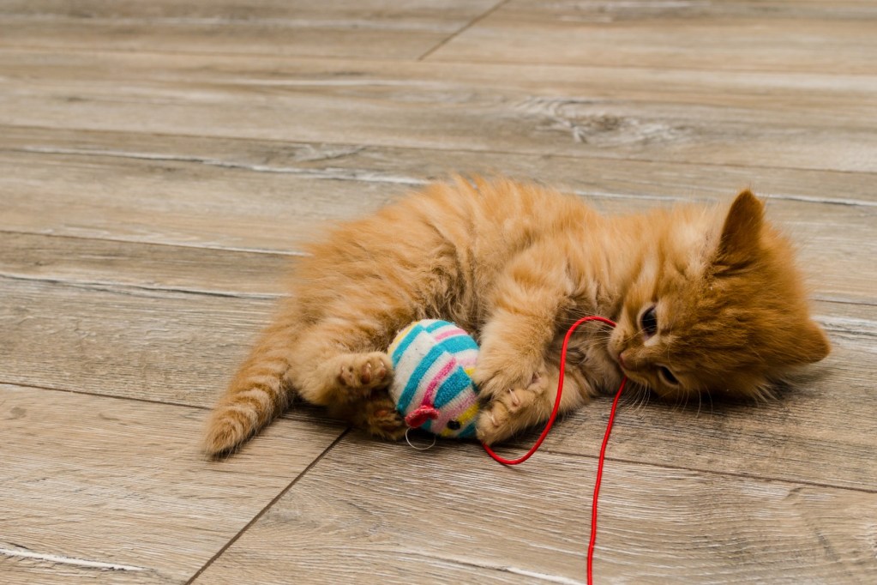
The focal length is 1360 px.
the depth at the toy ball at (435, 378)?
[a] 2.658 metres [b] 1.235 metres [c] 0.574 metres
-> [c] 0.574 metres
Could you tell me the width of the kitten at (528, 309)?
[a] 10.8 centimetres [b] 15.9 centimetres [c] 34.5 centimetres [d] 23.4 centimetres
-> [a] 10.8 centimetres
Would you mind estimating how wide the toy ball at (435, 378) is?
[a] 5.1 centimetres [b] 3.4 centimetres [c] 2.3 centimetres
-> [a] 5.1 centimetres
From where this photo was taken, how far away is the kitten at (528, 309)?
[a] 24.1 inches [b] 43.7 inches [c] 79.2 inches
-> [a] 24.1 inches
